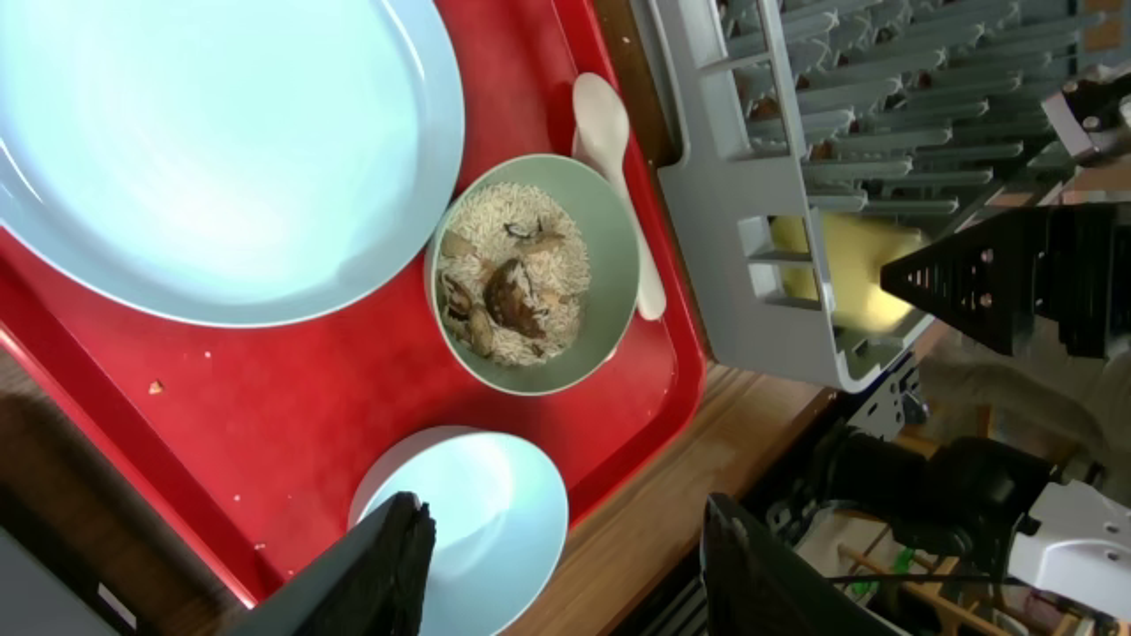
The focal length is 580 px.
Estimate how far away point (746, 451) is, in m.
0.47
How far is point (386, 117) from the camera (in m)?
0.27
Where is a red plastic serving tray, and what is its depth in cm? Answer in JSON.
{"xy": [244, 447], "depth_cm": 26.7}
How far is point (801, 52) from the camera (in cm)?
39.1
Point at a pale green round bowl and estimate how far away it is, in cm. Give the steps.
Location: (584, 193)
Edges: (447, 341), (625, 208)
Apparent span = √((625 − 447)² + (341 − 208)²) = 222 px
Physical span ≈ 11.8 cm
Depth = focal length × physical span ÷ apparent span = 580 × 11.8 ÷ 222 = 30.8 cm
